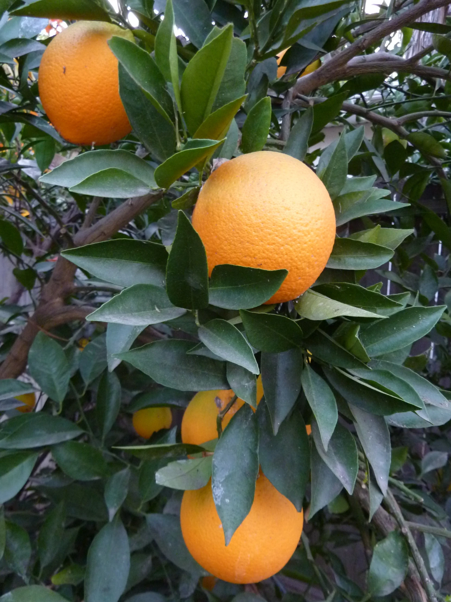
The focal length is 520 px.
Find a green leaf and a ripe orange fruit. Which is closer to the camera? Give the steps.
Green leaf: pixel (235, 469), depth ≈ 31.4 cm
Ripe orange fruit: pixel (267, 218), depth ≈ 27.3 cm
Depths: 27.3 < 31.4
Closer: ripe orange fruit
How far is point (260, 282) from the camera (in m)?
0.27
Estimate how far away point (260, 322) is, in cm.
28.8
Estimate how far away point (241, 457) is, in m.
0.32
